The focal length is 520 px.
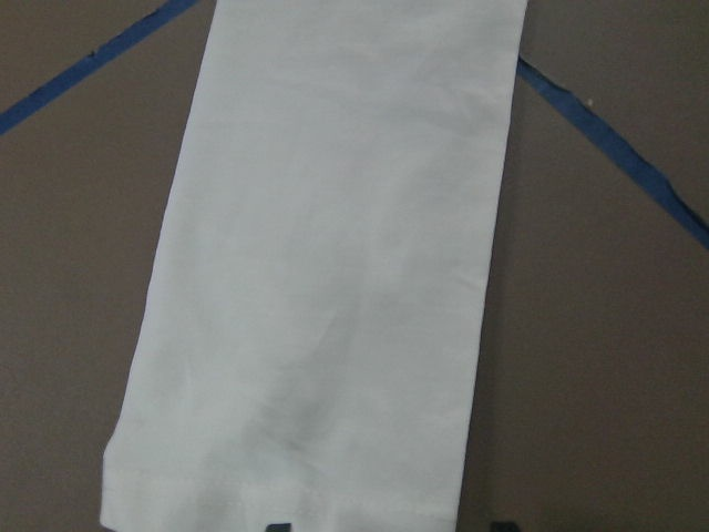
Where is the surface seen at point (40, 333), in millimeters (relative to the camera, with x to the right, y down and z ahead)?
(-118, 24, 193)

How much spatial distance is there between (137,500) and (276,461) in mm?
48

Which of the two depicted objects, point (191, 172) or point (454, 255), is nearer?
point (454, 255)

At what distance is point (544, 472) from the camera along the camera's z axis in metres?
0.16

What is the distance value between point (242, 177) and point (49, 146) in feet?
0.28

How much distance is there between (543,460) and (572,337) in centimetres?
4.1

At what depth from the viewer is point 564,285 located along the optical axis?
179 millimetres

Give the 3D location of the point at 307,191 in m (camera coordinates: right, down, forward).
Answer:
(-0.018, -0.029, 0.195)

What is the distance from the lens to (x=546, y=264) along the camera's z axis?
0.594ft

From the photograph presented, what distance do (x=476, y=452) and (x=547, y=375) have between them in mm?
35

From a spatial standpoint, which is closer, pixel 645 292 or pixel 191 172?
pixel 645 292

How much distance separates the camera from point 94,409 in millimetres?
184

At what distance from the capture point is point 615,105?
0.20 meters

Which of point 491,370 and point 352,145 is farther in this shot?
point 352,145

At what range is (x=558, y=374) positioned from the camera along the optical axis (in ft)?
0.56

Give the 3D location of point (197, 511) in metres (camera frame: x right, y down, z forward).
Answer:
(-0.051, 0.078, 0.166)

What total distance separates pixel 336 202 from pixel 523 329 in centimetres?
8.0

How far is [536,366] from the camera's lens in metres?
0.17

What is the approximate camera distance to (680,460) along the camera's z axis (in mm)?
160

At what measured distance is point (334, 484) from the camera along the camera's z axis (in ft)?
0.54

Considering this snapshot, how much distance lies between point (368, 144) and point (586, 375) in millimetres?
112
